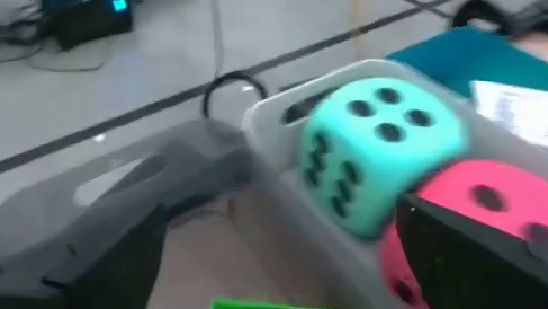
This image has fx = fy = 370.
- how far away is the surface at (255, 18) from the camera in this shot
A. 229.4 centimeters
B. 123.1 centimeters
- A. 229.4 centimeters
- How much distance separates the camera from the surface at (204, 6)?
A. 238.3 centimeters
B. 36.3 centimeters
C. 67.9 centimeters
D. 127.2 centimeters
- A. 238.3 centimeters
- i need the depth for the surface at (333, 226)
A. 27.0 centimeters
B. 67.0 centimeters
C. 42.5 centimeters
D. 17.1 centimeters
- A. 27.0 centimeters
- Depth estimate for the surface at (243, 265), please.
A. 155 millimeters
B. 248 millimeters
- B. 248 millimeters
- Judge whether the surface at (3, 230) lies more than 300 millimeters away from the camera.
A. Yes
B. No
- B. No
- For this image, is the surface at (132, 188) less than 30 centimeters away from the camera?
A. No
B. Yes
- B. Yes
